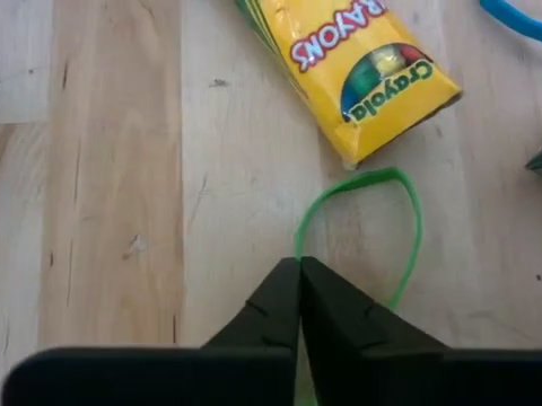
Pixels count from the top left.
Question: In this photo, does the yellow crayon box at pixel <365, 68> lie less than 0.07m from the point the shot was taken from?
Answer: No.

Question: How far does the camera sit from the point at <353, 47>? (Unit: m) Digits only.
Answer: 0.097

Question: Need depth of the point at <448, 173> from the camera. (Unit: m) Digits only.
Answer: 0.113

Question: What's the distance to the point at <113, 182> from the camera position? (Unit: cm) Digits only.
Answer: 11.0

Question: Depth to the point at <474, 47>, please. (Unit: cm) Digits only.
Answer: 12.1

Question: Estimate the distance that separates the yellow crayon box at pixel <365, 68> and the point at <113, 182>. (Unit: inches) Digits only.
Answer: 3.1

